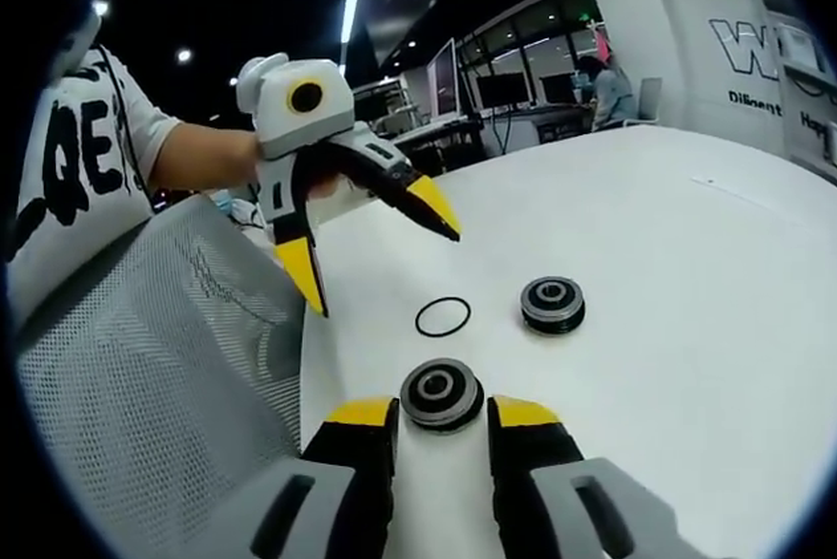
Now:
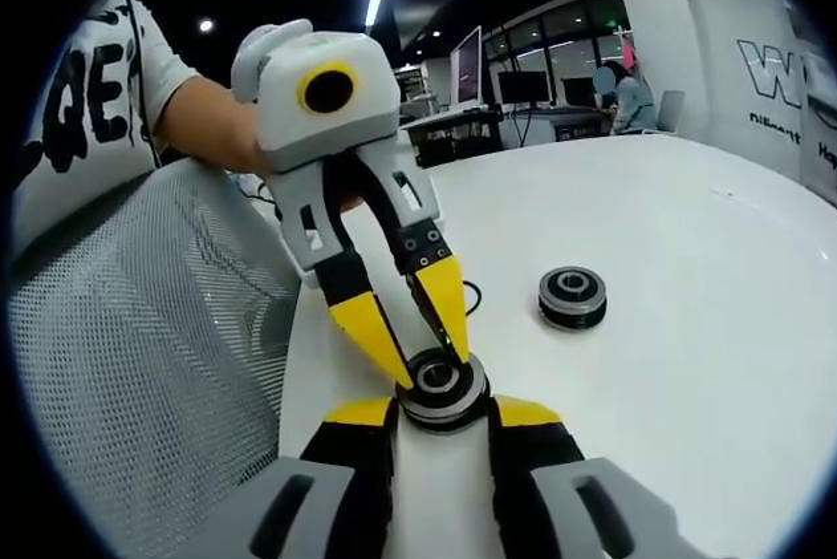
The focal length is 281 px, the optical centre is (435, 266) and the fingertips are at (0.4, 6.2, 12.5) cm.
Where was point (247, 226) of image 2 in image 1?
[243, 256]
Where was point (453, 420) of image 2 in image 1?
[451, 421]
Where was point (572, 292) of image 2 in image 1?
[551, 301]
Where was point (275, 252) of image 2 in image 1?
[272, 278]
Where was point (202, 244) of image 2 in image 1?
[203, 280]
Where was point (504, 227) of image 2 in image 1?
[488, 241]
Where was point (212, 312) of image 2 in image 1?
[219, 342]
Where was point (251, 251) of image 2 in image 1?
[248, 280]
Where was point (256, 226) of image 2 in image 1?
[252, 255]
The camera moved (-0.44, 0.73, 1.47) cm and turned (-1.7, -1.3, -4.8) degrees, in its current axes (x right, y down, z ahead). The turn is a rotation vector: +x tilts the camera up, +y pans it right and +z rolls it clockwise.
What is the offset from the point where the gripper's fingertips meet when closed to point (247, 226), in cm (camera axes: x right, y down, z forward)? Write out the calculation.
Match in image 1: (243, 256)
Lens distortion: too large to triangulate
Depth ≈ 24.7 cm
Right of the camera ≈ -19.9 cm
Down from the camera ≈ -4.2 cm
Offset = (right, down, depth) - fingertips = (-19.9, -4.2, 24.7) - (0.4, 6.2, 12.5) = (-20.3, -10.4, 12.2) cm
Between the fingers? no
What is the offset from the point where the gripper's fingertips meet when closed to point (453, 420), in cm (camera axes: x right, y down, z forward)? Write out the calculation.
Match in image 1: (451, 421)
Lens distortion: too large to triangulate
Depth ≈ 10.7 cm
Right of the camera ≈ 0.8 cm
Down from the camera ≈ 6.5 cm
Offset = (right, down, depth) - fingertips = (0.8, 6.5, 10.7) - (0.4, 6.2, 12.5) = (0.4, 0.3, -1.8) cm
Between the fingers? yes
